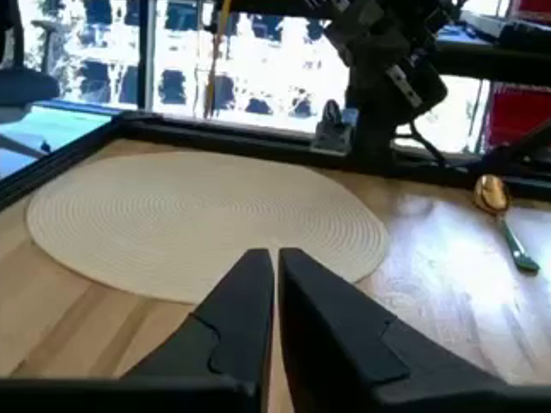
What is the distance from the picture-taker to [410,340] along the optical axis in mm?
71

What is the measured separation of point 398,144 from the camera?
0.756 metres

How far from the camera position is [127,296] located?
39.3 cm

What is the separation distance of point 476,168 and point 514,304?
30.4 centimetres

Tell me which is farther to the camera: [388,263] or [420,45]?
[420,45]

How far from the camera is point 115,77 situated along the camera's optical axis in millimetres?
2865

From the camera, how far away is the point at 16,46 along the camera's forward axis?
85.58 inches

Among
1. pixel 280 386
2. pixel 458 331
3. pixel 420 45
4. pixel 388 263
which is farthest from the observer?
pixel 420 45

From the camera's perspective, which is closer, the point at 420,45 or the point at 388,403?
the point at 388,403

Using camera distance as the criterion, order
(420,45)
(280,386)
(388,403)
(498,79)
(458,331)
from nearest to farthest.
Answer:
1. (388,403)
2. (280,386)
3. (458,331)
4. (420,45)
5. (498,79)

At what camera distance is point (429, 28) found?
0.585 metres

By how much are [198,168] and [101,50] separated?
2.423 meters

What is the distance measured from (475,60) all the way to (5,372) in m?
0.614

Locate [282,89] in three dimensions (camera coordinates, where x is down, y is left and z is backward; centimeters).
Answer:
(-55.5, -2.7, -261.9)

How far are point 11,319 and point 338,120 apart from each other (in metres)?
0.542

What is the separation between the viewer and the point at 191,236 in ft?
1.612

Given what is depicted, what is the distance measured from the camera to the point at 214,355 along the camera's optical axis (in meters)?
0.063

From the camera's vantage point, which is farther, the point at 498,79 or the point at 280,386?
the point at 498,79

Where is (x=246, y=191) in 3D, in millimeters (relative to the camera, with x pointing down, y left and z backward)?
(-16, 33, -609)

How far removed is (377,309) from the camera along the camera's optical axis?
0.080m

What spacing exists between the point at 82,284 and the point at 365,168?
1.401 feet

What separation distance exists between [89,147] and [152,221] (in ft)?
0.745

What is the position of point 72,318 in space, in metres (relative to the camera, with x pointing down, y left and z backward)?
(0.075, 0.137, -0.364)
